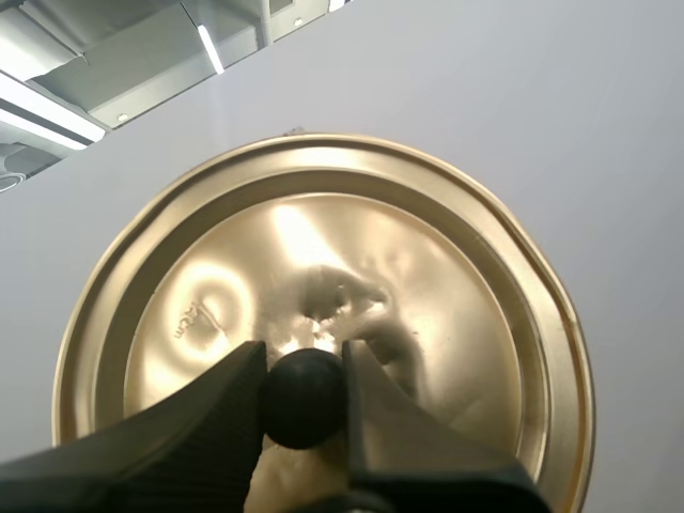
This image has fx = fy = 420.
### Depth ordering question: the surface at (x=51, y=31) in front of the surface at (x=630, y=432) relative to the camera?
No.

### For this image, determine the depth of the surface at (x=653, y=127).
14.5 inches.

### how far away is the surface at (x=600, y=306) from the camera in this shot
13.9 inches.

